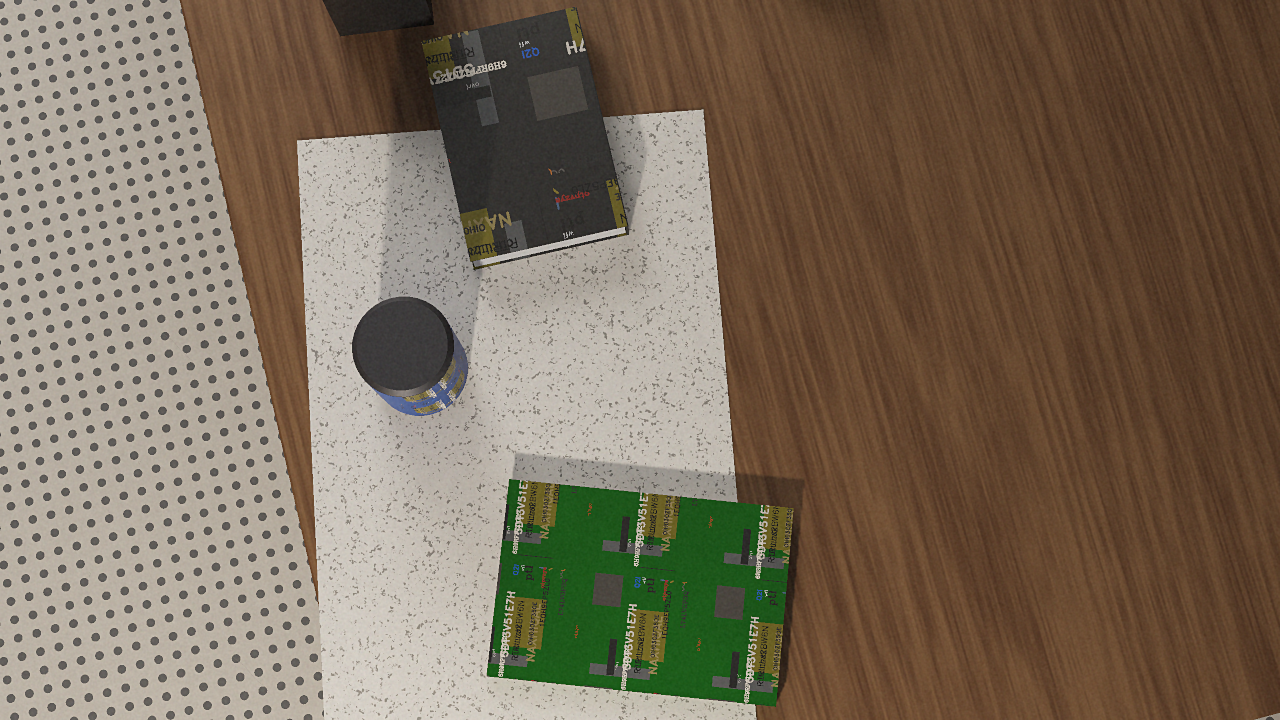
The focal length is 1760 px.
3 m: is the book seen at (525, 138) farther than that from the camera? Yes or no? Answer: No
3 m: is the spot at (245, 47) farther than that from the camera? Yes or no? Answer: No
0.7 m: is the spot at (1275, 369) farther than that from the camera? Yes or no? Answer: Yes
